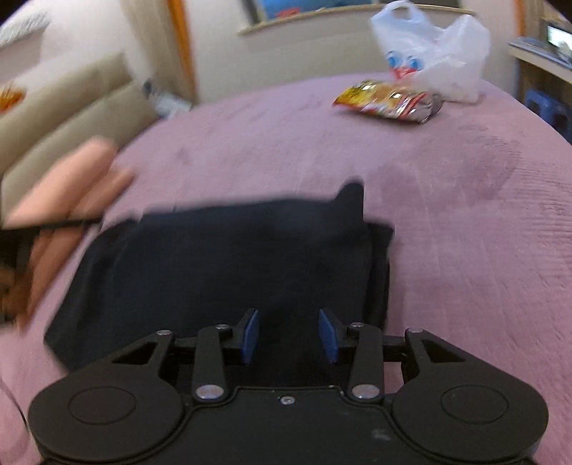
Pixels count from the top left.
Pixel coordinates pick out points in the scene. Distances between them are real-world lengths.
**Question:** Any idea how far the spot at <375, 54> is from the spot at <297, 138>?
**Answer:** 1.425 m

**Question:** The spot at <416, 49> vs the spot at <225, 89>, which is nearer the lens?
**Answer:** The spot at <416, 49>

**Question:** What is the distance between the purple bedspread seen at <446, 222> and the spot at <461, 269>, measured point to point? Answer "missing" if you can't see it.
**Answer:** 0.080 m

